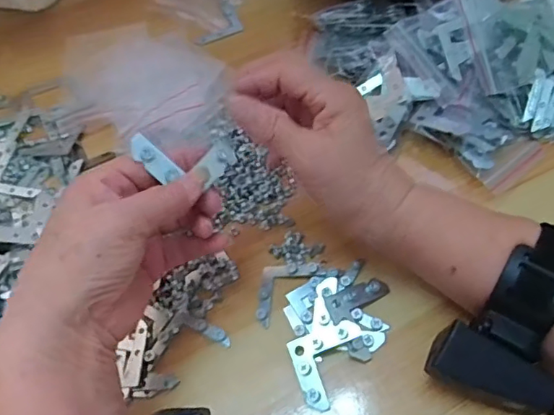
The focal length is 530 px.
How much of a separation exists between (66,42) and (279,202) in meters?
0.254

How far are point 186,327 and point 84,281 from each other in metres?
0.108

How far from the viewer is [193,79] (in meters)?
0.442

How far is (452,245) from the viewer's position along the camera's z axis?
28.0 centimetres

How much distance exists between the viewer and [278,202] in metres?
0.392

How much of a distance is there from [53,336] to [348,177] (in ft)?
0.524

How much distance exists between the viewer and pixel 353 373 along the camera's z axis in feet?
1.034

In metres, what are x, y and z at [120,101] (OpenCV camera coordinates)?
(-0.120, -0.082, 0.452)

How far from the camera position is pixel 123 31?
0.496 m

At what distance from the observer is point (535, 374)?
264mm

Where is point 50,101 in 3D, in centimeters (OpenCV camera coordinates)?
(-17.9, -8.3, 47.2)

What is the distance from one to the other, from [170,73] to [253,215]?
0.146 meters

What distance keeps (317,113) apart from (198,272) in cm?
13.8

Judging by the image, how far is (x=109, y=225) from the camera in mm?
259

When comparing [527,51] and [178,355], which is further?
[527,51]

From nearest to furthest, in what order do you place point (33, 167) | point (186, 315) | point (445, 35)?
point (186, 315) → point (445, 35) → point (33, 167)

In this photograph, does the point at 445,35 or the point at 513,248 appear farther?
the point at 445,35

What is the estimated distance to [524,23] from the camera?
1.239 ft

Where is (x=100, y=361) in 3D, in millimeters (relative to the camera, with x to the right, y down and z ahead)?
(-83, 75, 262)

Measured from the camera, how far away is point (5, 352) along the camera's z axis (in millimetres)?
243

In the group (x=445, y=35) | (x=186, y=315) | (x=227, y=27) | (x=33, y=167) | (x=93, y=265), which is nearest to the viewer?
(x=93, y=265)

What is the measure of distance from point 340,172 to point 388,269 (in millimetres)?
98

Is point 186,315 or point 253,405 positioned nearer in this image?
point 253,405
